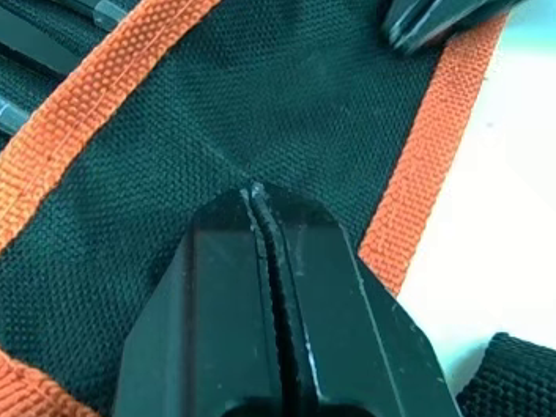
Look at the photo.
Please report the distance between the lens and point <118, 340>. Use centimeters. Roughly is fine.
~8 centimeters
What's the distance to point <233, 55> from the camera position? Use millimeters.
~110 millimeters
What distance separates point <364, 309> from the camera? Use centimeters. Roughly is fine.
~7 centimeters
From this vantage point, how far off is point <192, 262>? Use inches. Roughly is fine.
~3 inches
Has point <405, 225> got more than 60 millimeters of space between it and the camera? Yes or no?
Yes
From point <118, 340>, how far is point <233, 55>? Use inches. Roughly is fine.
~2 inches
